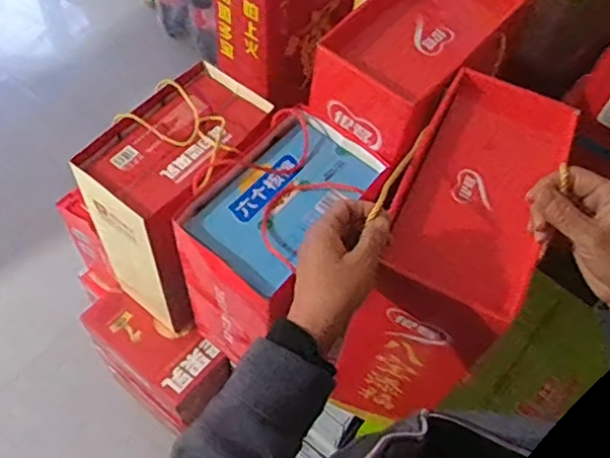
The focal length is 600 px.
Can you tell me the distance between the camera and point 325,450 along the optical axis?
3.676 feet

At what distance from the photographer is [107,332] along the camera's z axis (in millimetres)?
1160

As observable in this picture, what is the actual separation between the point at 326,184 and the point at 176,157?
0.30 meters

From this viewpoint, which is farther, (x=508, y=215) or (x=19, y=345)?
(x=19, y=345)

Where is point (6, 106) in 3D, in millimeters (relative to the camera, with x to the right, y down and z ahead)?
(-923, -378, 1851)

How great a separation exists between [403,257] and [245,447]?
21.9cm

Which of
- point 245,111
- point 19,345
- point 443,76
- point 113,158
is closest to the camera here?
point 443,76

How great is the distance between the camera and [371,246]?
468 millimetres

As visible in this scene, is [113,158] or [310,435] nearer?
[113,158]

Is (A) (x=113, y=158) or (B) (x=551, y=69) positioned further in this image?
(B) (x=551, y=69)

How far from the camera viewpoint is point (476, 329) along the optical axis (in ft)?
1.76

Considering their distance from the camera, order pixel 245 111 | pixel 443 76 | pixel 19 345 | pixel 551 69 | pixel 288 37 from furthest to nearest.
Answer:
1. pixel 19 345
2. pixel 551 69
3. pixel 288 37
4. pixel 245 111
5. pixel 443 76

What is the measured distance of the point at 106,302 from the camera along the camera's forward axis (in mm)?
1178

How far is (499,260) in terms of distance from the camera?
0.56 meters

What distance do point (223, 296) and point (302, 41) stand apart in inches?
25.05

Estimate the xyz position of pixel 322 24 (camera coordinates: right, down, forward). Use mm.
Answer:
(35, -400, 1172)

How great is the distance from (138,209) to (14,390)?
92.8 cm

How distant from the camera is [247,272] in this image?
0.65m

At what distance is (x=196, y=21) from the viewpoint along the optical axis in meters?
2.02

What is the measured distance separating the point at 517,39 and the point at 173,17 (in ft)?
4.09

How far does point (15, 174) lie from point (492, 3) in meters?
1.50

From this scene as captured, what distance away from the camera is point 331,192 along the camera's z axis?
699 millimetres

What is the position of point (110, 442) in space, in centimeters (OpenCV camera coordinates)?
(-46.5, 51.1, 143.4)
